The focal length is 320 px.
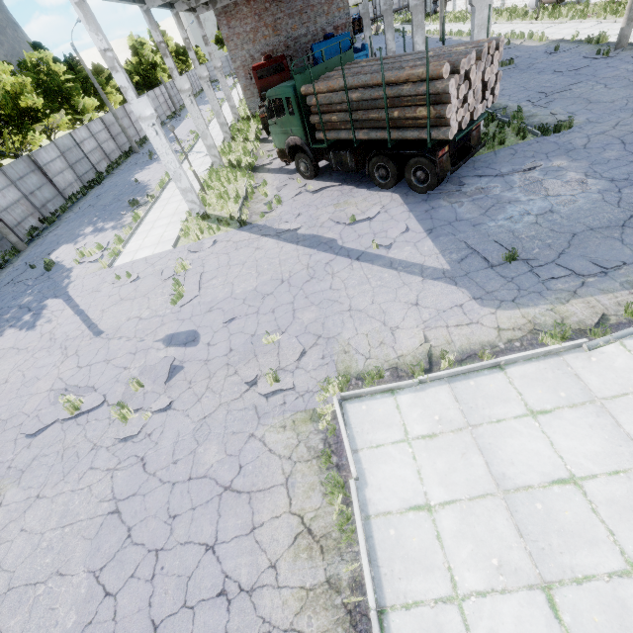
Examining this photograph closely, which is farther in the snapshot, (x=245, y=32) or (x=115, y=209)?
(x=245, y=32)

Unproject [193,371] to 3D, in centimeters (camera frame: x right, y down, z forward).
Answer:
(-306, 136, 786)

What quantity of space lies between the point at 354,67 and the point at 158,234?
10804 millimetres

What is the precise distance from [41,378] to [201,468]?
6.94 metres

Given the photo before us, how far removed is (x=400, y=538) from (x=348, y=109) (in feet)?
38.5

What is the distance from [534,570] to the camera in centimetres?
385

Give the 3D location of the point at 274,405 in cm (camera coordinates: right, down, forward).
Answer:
(-87, 182, 652)

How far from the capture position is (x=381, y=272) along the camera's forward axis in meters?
8.63

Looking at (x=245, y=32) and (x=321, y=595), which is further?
(x=245, y=32)

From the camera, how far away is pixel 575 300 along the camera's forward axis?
639 cm

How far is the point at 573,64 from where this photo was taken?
1641cm

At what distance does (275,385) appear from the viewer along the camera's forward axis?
6.82m

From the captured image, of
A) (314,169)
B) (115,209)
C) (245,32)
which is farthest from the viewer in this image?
(245,32)

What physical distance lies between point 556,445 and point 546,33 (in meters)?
31.4

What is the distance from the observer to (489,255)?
792 cm

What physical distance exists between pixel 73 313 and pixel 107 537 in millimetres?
9090

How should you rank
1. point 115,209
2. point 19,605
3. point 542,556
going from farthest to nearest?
point 115,209 > point 19,605 > point 542,556

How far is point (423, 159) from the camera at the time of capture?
1023cm

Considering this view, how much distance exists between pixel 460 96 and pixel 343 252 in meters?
5.25

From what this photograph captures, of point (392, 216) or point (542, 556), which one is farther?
point (392, 216)

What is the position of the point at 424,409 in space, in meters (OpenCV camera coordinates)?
(1.92, 1.66, 5.61)

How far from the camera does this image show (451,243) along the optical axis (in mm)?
8703

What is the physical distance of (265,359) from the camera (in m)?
7.48
